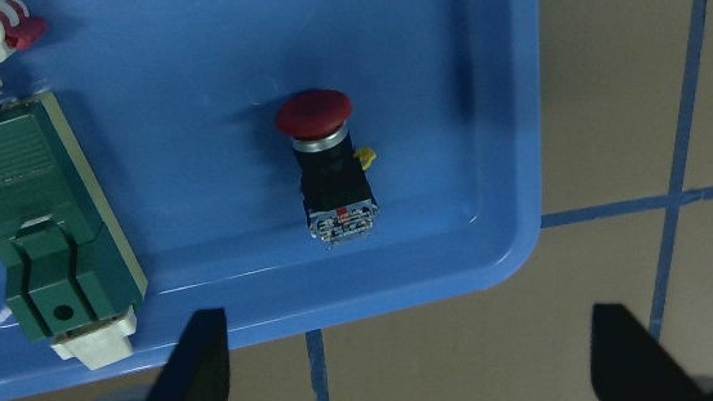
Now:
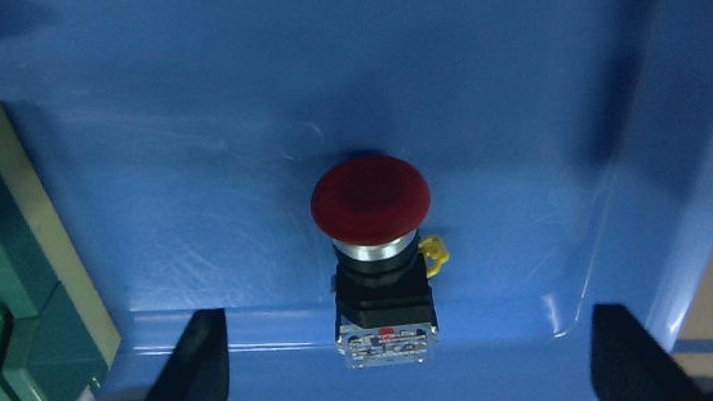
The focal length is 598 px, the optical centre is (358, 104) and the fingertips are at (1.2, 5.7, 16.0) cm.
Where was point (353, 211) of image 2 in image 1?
[302, 116]
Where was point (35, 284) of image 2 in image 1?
[90, 217]
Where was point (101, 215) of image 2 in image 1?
[126, 172]
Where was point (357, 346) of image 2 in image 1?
[324, 229]
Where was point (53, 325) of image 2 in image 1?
[104, 250]
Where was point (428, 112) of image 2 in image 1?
[342, 55]
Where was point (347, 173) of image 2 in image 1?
[295, 101]
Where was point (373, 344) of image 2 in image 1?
[335, 226]
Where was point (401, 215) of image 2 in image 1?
[334, 114]
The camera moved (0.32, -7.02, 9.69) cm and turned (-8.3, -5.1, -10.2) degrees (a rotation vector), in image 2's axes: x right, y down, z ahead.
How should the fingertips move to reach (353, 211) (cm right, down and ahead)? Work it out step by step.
Same point in image 1: (302, 116)
Lens distortion: small
Without the rotation = (302, 116) rotated by (8.3, 5.1, 10.2) degrees = (361, 24)
Disparity in y = 24 - 211 = -187 px
Pixels from centre = 24 - 104 = -80 px
Depth = (focal length * move down - pixels from centre * move ahead) / disparity = (598 * (-7.02) - (-80) * 9.69) / (-187) = (-4197.96 - (-775.2)) / (-187) = -3422.76 / (-187) = 18.3 cm
Right of the camera = (x - centre x) * depth / focal length = (353 - 358) * 18.3 / 598 = -0.2 cm
Down from the camera = (y - centre y) * depth / focal length = (211 - 104) * 18.3 / 598 = 3.3 cm
From the fingertips = (right, down, depth) - fingertips = (-0.2, 3.3, 18.3) - (1.2, 5.7, 16.0) = (-1.4, -2.4, 2.3) cm
Would the fingertips close on that exact spot? no
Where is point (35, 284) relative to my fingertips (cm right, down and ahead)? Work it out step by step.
Same point in image 1: (90, 217)
Lens distortion: small
Without the rotation = (90, 217) rotated by (8.3, 5.1, 10.2) degrees = (147, 85)
Disparity in y = 85 - 284 = -199 px
Pixels from centre = 85 - 104 = -19 px
Depth = (focal length * move down - pixels from centre * move ahead) / disparity = (598 * (-7.02) - (-19) * 9.69) / (-199) = (-4197.96 - (-184.11)) / (-199) = -4013.85 / (-199) = 20.2 cm
Right of the camera = (x - centre x) * depth / focal length = (35 - 358) * 20.2 / 598 = -10.9 cm
Down from the camera = (y - centre y) * depth / focal length = (284 - 104) * 20.2 / 598 = 6.1 cm
From the fingertips = (right, down, depth) - fingertips = (-10.9, 6.1, 20.2) - (1.2, 5.7, 16.0) = (-12.1, 0.4, 4.2) cm
Would the fingertips close on that exact spot? no
